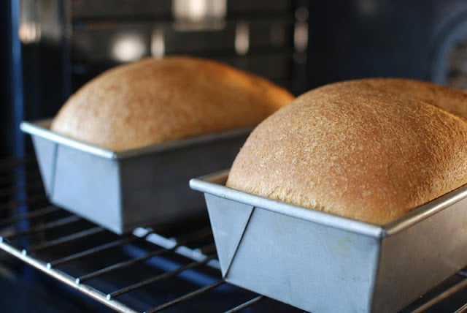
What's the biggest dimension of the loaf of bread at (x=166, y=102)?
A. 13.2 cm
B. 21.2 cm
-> B
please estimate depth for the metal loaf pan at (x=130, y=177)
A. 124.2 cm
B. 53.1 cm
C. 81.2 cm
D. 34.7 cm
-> C
